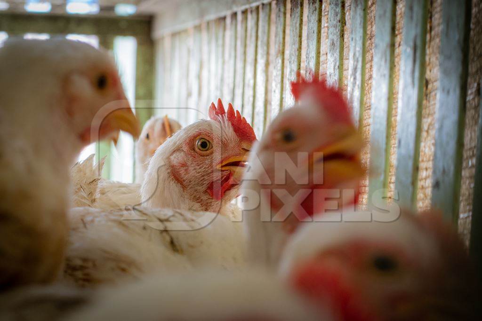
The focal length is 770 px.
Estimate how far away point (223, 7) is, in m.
1.05
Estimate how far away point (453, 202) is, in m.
0.60
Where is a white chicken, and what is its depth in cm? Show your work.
Position in the image: (152, 142)
Endpoints: (135, 182), (166, 116)
Size in pixels = sqrt((166 - 135)^2 + (182 - 116)^2) = 73 px
Actual size ≈ 10.0 cm
Distance from the camera = focal length * actual size / size in pixels = 770 * 10.0 / 73 = 105.5 cm
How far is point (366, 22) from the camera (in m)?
0.70
